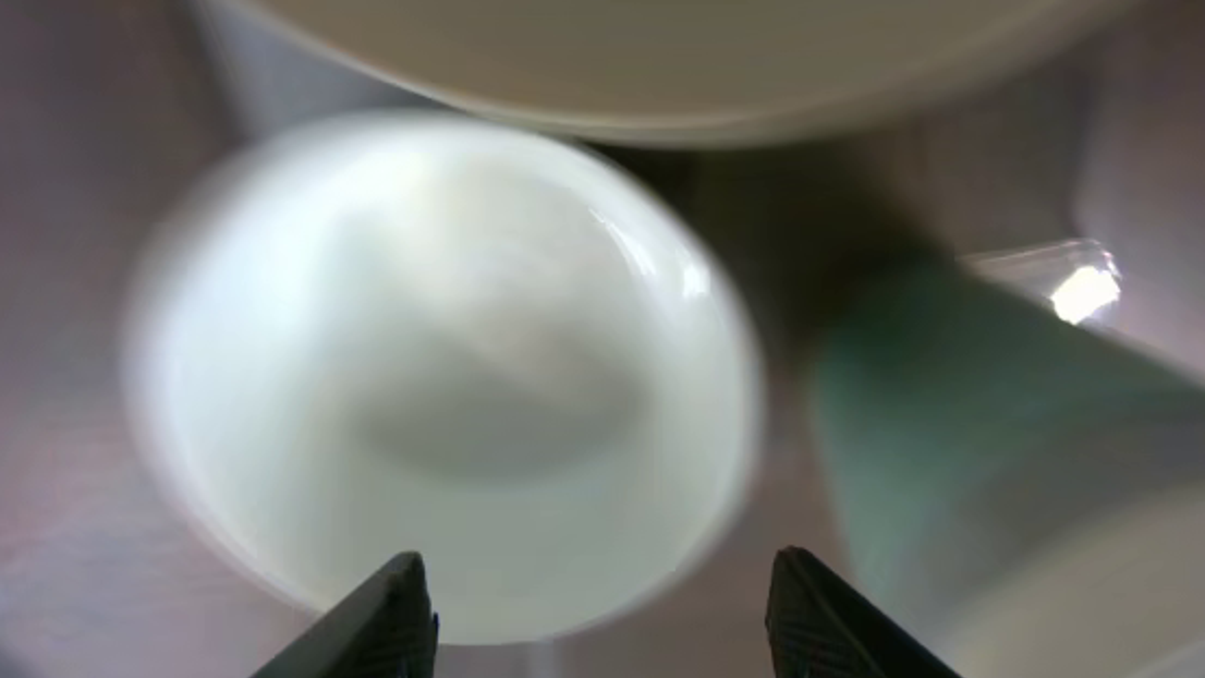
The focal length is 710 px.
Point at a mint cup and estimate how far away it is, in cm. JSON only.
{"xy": [999, 467], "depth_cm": 10.4}
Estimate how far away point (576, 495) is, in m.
0.226
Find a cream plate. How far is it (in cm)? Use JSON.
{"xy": [672, 20], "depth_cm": 16.3}
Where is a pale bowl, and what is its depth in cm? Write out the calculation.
Location: (445, 369)
Opposite edges: (132, 296), (756, 458)
Apparent span = √((756 − 132)² + (458 − 296)²) = 645 px
True span ≈ 18.5 cm
Distance = focal length × true span / apparent span = 710 × 18.5 / 645 = 20.4 cm
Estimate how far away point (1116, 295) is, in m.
0.200
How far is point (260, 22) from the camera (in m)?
0.161
